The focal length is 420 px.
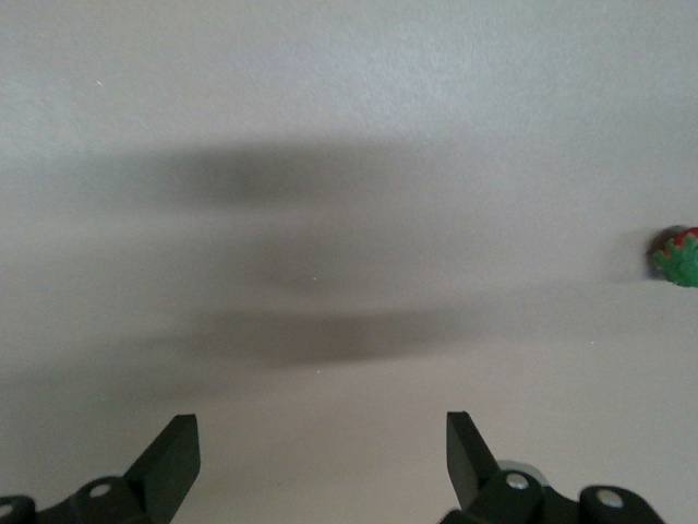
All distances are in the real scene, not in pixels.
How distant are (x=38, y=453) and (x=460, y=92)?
337 mm

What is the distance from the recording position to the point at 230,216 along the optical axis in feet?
0.737

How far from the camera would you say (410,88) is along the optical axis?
8.08 inches

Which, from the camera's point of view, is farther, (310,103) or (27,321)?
(27,321)

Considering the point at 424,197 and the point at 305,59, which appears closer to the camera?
the point at 305,59

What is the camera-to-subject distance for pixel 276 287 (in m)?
0.238

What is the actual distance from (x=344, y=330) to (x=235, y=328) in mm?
63

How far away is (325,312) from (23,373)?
0.619 ft

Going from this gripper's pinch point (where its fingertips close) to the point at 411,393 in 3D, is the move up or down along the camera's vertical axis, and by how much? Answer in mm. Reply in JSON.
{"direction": "down", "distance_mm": 20}

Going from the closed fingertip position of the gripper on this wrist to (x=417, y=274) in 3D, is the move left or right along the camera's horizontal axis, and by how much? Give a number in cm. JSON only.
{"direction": "right", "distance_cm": 4.7}

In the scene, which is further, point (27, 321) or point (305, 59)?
point (27, 321)

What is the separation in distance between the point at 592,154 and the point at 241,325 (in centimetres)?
21.2

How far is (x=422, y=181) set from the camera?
22.0 cm

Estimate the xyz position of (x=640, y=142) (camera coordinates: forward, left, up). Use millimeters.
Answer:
(214, -148, 62)

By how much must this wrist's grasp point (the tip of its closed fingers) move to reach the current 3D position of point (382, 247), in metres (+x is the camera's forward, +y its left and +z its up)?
(0.067, -0.027, 0.069)

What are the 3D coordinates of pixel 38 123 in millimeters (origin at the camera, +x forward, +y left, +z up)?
(209, 157, 70)

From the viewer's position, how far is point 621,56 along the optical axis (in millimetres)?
201

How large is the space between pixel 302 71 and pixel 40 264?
17.8 cm

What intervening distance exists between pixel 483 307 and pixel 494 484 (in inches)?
5.81

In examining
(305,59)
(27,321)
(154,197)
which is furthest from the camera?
(27,321)

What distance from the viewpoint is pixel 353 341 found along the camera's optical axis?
24.8cm

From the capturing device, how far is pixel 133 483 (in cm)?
11.2

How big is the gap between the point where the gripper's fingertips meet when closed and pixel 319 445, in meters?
0.123

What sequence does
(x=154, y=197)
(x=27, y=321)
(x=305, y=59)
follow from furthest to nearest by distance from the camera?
(x=27, y=321) > (x=154, y=197) > (x=305, y=59)

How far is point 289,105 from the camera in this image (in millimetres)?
207

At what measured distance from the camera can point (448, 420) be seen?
14.2cm

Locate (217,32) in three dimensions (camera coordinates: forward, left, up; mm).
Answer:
(197, 63, 109)
